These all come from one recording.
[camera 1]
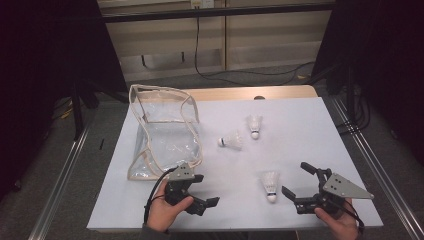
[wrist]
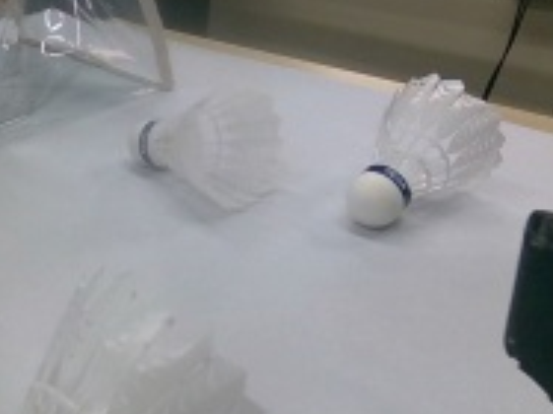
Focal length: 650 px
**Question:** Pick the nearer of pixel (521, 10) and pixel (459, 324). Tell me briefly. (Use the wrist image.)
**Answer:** pixel (459, 324)

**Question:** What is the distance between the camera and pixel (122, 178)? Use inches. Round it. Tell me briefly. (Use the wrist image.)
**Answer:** It's roughly 13 in from the lens.

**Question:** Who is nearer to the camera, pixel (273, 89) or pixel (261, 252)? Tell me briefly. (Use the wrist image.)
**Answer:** That's pixel (261, 252).

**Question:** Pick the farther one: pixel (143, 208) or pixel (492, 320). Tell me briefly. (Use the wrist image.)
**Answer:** Probably pixel (143, 208).

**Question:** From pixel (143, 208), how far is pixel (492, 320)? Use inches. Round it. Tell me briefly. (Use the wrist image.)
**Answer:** They're about 6 in apart.

